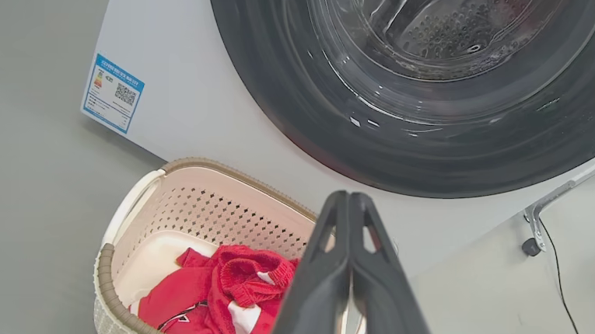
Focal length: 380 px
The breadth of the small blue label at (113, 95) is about 6.8 cm.
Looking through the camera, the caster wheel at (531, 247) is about 114.0 cm away.
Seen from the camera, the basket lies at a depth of 47.6 cm.
